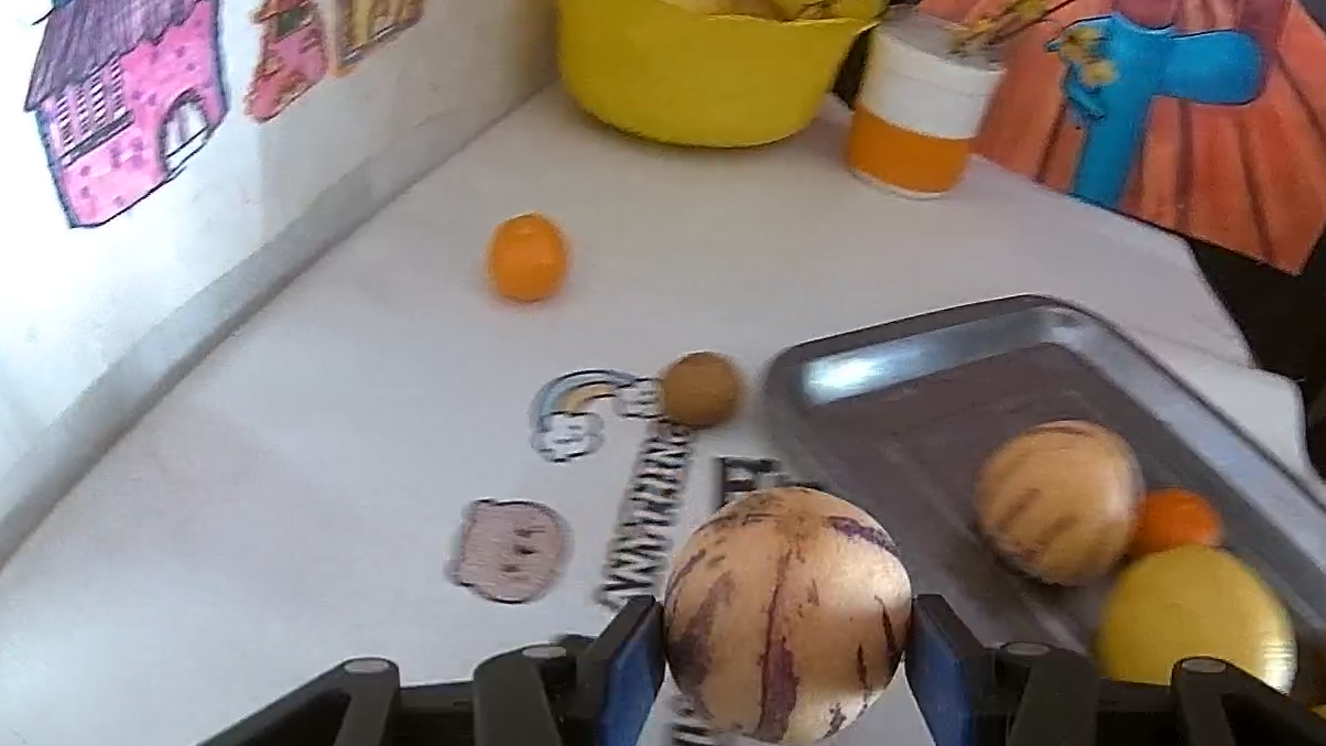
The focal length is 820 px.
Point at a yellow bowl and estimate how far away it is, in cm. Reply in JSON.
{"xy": [702, 63], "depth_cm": 40.4}
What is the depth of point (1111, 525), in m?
0.233
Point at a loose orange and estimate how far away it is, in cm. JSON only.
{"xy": [528, 256], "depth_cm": 29.9}
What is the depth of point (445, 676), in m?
0.182
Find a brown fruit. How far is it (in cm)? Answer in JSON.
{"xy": [704, 385], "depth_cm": 27.0}
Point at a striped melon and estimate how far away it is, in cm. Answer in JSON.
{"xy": [786, 616], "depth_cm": 12.7}
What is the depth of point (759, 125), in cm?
45.4
